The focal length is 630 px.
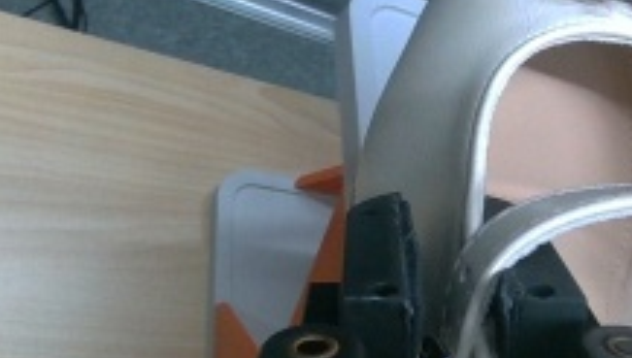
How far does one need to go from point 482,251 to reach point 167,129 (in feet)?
1.022

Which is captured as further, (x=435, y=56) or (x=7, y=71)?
(x=7, y=71)

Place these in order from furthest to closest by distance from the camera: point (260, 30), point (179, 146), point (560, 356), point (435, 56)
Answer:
point (260, 30)
point (179, 146)
point (435, 56)
point (560, 356)

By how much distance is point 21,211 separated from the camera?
325mm

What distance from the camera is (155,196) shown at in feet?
1.177

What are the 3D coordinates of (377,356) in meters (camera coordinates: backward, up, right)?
(-0.078, -0.023, 0.008)

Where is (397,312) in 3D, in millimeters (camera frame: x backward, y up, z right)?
(-79, -17, 10)

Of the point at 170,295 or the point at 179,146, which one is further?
the point at 179,146

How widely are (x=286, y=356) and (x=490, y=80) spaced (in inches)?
3.14

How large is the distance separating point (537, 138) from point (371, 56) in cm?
8.6

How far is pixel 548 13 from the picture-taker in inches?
5.58

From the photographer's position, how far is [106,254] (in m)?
0.333

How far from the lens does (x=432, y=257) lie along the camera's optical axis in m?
0.113

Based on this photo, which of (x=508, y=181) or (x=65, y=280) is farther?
(x=65, y=280)

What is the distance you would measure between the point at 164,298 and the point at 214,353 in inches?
1.55

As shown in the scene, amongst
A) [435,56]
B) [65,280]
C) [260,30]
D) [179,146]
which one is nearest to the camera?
[435,56]

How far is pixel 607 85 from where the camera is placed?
0.166 m

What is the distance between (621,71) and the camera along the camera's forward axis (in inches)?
6.55

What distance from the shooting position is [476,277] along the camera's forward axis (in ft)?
0.285

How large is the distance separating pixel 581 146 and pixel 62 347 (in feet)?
0.828

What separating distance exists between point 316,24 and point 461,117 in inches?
48.28

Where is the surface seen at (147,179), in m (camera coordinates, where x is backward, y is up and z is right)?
(-0.361, -0.001, -0.092)

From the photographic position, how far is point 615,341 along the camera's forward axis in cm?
7.0
